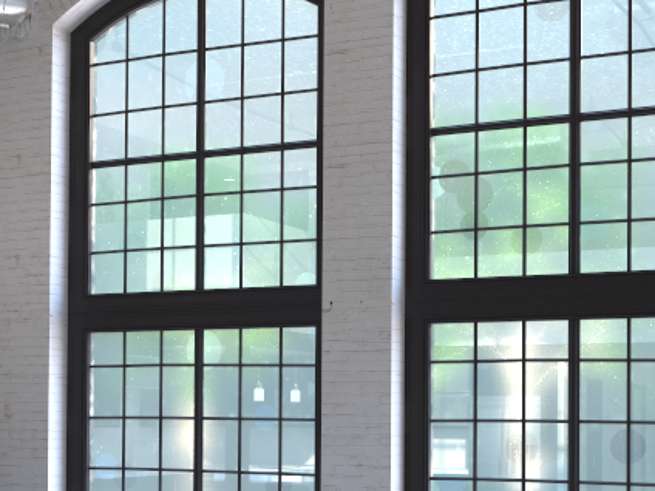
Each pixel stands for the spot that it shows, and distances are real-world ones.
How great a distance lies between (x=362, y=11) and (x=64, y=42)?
2.79 metres

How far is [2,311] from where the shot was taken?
37.4 feet

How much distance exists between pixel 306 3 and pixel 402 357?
2882mm

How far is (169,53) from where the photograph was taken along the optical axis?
37.2 feet

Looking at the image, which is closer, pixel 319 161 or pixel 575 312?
pixel 575 312

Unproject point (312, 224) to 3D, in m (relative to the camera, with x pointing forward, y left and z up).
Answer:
(10.63, 0.12, 0.15)

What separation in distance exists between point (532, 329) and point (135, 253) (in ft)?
11.2

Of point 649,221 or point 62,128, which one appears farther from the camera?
point 62,128

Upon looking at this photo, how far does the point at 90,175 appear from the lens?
11517 millimetres

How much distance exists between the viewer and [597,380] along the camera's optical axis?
959cm

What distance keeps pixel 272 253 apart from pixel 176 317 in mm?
957

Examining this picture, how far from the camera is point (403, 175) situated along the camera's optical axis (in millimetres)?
10261

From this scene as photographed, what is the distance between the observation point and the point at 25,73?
11.6 meters

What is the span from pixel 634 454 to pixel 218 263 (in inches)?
140

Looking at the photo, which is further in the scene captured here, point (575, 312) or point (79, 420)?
point (79, 420)

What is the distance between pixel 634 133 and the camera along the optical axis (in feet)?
31.8

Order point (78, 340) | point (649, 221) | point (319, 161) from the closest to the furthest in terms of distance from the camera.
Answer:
point (649, 221)
point (319, 161)
point (78, 340)

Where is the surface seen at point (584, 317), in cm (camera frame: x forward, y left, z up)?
(961, -177, -50)

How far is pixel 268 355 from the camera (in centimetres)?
1067

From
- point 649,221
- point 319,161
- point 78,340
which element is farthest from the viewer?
point 78,340

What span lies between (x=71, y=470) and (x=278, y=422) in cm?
195

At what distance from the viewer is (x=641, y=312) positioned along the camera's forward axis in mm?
9457

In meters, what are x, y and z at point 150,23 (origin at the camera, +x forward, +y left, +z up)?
(11.46, 1.46, 1.81)
